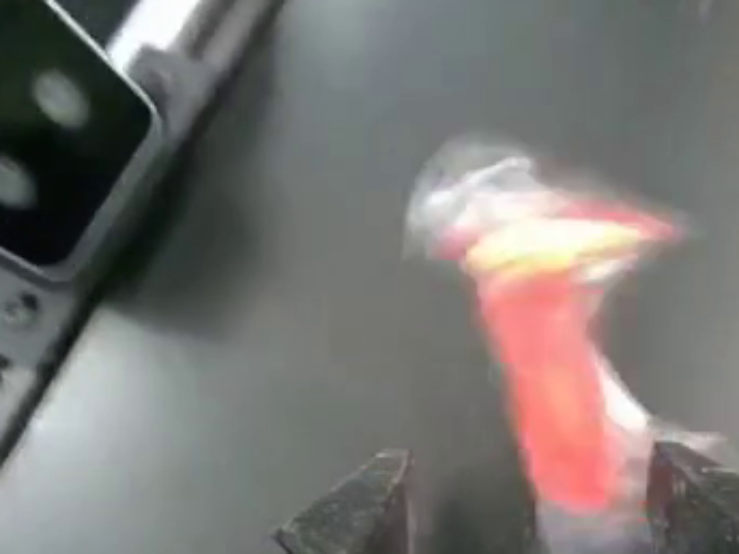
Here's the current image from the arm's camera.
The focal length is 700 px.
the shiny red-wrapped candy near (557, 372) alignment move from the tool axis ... right: 0.7 cm, up: 1.0 cm
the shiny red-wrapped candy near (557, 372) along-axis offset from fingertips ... 2.5 cm
